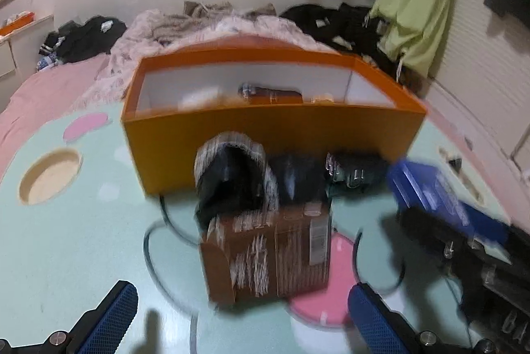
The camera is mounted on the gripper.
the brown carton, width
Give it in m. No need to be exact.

0.04

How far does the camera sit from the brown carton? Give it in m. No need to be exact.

0.11

